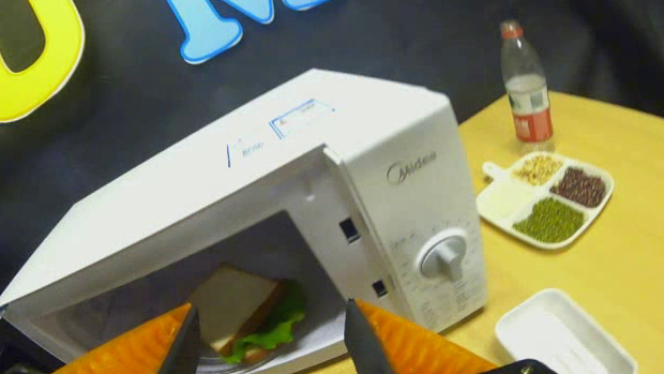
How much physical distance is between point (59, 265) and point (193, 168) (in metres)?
0.152

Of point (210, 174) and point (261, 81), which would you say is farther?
point (261, 81)

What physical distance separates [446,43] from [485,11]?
0.159m

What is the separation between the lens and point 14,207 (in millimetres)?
410

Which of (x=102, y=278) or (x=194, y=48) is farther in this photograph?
(x=194, y=48)

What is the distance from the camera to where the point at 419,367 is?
0.319 feet

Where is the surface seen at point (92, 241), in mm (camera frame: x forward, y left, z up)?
(221, 186, -53)

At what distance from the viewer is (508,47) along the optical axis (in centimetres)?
38.5

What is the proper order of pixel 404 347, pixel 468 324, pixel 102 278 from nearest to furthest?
pixel 404 347, pixel 102 278, pixel 468 324

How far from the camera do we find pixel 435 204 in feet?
0.677

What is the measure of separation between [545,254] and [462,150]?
22.9cm

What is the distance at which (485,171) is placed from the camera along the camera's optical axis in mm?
473

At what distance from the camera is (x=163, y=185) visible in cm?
27.2

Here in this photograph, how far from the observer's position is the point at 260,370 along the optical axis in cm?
30.0

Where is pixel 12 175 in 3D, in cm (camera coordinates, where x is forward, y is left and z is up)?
(39.4, 53.4, 1.2)

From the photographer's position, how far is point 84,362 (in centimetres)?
7.8

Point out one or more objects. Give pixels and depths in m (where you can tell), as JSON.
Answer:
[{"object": "empty white rectangular dish", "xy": [567, 342]}, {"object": "upright plastic bottle", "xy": [525, 95], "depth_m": 0.402}, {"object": "microwave oven", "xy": [261, 203], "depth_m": 0.197}, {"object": "white divided tray", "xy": [508, 205], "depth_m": 0.399}, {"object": "wooden table", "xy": [658, 256]}, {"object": "sandwich", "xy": [245, 310]}]

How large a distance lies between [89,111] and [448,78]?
0.657 meters
